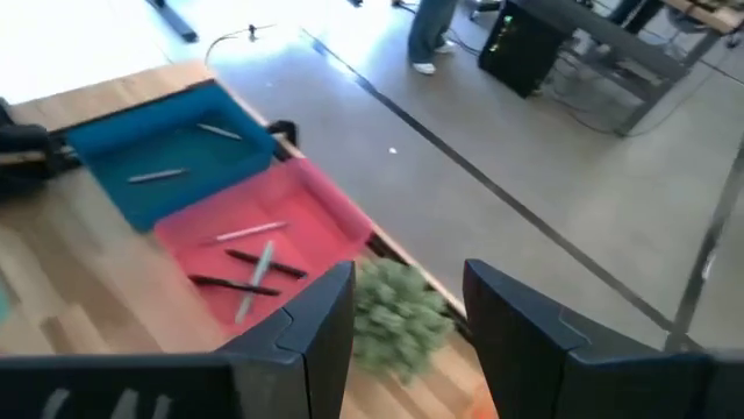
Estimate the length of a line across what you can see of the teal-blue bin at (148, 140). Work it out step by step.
True span ≈ 25.9 cm
Opposite edges: (100, 184), (244, 109)
Apparent span = √((244 - 100)² + (184 - 109)²) = 162 px
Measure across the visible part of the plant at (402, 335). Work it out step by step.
True span ≈ 13.3 cm
Opposite edges: (401, 379), (404, 265)
Apparent span = √((404 - 401)² + (379 - 265)²) = 114 px
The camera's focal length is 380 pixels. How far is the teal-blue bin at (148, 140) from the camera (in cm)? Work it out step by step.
Depth = focal length · true span / apparent span = 380 · 25.9 / 162 = 60.8 cm
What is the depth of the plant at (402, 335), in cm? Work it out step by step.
Depth = focal length · true span / apparent span = 380 · 13.3 / 114 = 44.3 cm
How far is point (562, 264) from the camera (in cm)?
188.1
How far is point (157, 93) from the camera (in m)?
0.736
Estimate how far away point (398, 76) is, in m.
2.551
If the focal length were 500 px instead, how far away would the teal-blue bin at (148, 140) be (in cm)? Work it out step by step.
Depth = focal length · true span / apparent span = 500 · 25.9 / 162 = 79.9 cm
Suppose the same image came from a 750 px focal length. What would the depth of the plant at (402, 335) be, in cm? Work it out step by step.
Depth = focal length · true span / apparent span = 750 · 13.3 / 114 = 87.5 cm
